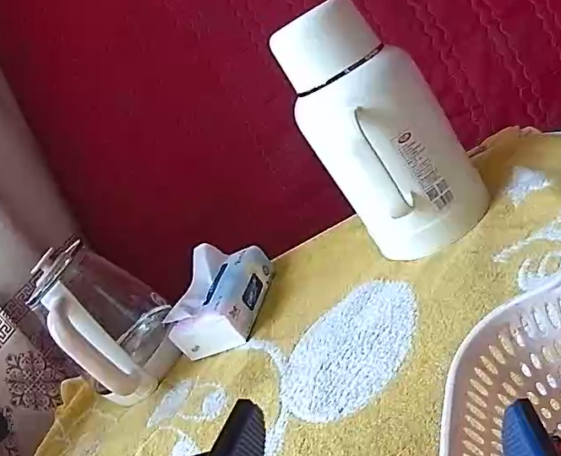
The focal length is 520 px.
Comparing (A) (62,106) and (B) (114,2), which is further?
(A) (62,106)

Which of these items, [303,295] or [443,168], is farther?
[303,295]

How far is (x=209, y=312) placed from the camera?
1.795 feet

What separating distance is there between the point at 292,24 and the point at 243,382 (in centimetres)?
32.2

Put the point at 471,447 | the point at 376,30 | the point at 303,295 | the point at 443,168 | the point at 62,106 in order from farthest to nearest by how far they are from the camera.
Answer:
1. the point at 62,106
2. the point at 376,30
3. the point at 303,295
4. the point at 443,168
5. the point at 471,447

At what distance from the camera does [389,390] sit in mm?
345

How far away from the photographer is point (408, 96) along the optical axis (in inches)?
16.72

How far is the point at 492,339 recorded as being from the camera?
23.1 cm

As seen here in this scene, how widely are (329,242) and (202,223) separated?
62.8 centimetres

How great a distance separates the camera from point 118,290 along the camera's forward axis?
62.3 cm

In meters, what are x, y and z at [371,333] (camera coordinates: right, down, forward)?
(0.072, 0.084, 0.407)

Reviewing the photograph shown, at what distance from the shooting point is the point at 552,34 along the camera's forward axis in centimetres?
80.2

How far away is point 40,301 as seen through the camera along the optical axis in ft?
1.86

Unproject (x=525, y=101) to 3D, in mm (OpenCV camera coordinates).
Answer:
(436, -241, 853)

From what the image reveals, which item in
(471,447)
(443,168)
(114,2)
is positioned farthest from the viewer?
(114,2)

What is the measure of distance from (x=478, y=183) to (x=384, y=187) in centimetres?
11.7

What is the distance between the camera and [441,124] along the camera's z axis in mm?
445

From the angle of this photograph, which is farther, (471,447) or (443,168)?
(443,168)

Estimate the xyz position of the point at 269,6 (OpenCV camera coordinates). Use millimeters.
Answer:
(-36, -445, 982)

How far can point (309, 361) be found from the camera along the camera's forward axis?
1.415ft

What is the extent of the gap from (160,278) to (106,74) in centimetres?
51.4

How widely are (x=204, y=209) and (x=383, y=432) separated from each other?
906mm

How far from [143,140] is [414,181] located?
0.87 m
